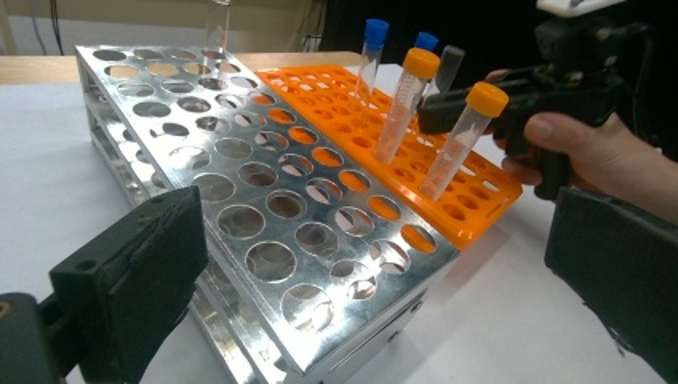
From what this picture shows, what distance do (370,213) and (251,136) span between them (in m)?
0.079

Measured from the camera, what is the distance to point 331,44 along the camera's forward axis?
144.1 cm

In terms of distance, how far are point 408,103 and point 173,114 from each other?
5.64 inches

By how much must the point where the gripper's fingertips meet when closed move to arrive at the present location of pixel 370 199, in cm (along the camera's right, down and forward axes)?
(0.7, 0.2, 7.2)

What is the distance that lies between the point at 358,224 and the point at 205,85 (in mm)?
141

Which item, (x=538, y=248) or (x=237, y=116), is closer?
(x=237, y=116)

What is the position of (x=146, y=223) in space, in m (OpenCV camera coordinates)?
(-0.038, 0.006, 0.068)

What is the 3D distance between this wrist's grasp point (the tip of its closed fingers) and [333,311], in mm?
44

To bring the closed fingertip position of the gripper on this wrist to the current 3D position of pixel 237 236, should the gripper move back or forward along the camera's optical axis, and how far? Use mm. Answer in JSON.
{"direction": "forward", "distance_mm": 25}

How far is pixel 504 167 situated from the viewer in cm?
31.5

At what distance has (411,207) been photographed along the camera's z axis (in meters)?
0.242

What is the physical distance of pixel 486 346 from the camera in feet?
0.727

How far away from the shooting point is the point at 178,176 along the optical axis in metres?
0.154

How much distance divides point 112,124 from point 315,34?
5.852 ft

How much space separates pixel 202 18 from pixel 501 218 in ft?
5.108

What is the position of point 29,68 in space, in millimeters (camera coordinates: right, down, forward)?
(-312, -125, 348)

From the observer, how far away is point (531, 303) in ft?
0.866

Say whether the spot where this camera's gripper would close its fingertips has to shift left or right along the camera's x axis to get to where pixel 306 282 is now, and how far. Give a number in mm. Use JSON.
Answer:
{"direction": "left", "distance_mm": 22}

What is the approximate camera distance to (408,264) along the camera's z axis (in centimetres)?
15.4

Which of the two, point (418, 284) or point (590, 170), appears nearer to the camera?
point (418, 284)

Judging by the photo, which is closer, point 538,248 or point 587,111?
point 587,111

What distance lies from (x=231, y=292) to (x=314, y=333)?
1.96 inches

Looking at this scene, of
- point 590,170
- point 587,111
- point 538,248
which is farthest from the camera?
point 538,248

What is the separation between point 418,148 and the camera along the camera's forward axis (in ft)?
0.994

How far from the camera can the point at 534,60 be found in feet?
3.281

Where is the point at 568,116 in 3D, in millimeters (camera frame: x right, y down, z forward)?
(160, -53, 240)

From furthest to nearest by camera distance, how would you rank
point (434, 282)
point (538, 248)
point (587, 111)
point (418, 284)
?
point (538, 248), point (587, 111), point (434, 282), point (418, 284)
